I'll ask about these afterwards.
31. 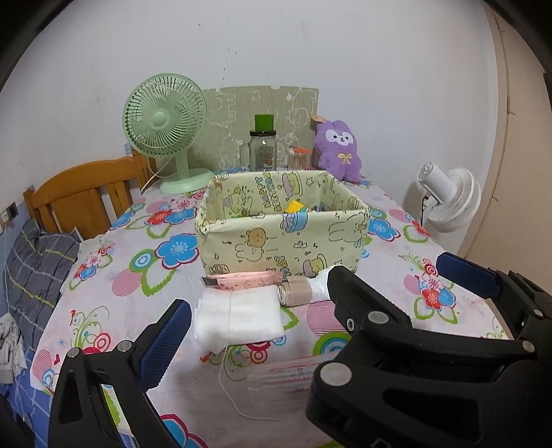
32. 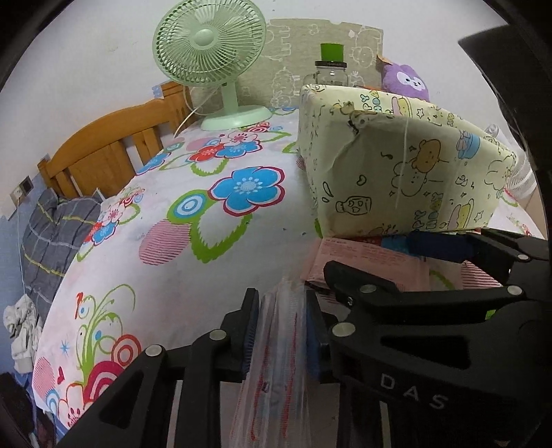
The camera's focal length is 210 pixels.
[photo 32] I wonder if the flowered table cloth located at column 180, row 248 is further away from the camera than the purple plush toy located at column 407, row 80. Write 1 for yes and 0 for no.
0
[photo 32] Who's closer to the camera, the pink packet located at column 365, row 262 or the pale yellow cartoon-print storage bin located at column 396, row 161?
The pale yellow cartoon-print storage bin
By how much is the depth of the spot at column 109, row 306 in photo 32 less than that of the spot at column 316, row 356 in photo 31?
2.1 inches
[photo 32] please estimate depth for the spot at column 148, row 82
About 16.2 inches
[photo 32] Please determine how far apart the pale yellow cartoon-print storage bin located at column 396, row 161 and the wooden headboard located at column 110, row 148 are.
About 33.4 inches
